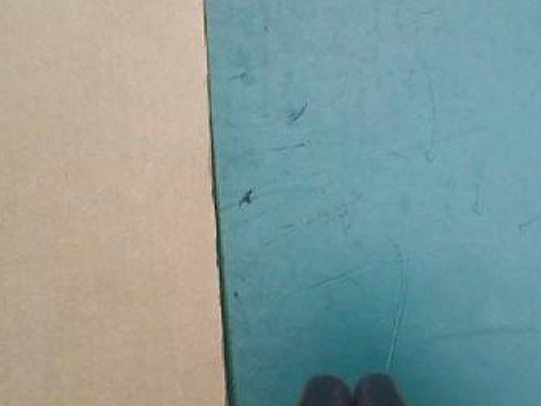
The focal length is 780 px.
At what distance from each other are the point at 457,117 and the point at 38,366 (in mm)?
158

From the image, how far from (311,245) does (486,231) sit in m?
0.058

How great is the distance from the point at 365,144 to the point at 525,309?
2.97 inches

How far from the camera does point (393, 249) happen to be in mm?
255

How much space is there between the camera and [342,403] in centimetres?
10.6

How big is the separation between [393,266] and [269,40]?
0.286 ft

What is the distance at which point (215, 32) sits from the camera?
0.271 m

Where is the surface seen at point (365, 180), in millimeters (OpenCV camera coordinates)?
(31, -7, 259)

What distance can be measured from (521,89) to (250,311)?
0.381ft

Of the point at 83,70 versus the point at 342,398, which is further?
the point at 83,70

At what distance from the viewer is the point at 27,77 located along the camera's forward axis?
27.3 cm

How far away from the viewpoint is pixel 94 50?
27.2 cm

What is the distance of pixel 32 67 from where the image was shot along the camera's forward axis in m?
0.273

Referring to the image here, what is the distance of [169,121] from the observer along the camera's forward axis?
26.7cm

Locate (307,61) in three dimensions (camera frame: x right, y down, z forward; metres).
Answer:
(0.013, -0.048, 0.267)

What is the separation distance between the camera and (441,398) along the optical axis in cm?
24.7

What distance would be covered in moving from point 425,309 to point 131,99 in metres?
0.120

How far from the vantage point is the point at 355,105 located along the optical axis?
0.263 meters

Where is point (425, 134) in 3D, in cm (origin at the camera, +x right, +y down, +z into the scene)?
(5.2, -2.3, 26.0)

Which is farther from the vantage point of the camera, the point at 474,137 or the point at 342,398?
the point at 474,137
